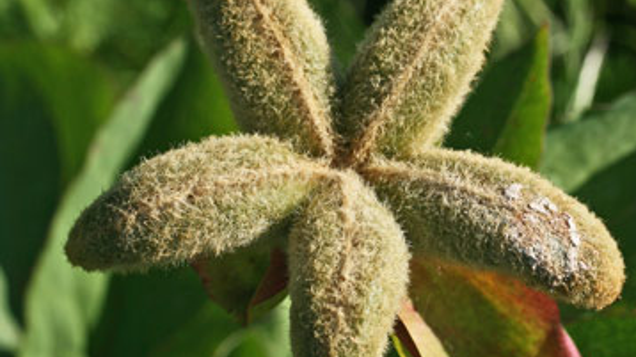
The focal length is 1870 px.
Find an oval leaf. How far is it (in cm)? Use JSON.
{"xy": [492, 352], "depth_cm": 22.1}
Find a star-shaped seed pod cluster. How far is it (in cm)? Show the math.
Location: (345, 167)
Endpoints: (143, 162), (622, 269)
Apparent size = sqrt((622 - 143)^2 + (269 - 162)^2) = 491 px
Physical size ≈ 5.4 cm
Distance from the camera = focal length * physical size / apparent size = 1870 * 5.4 / 491 = 20.6 cm
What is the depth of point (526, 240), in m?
0.20
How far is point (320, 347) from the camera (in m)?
0.20
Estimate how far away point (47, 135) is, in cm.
32.7
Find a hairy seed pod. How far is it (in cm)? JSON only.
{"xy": [343, 299], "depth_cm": 19.8}
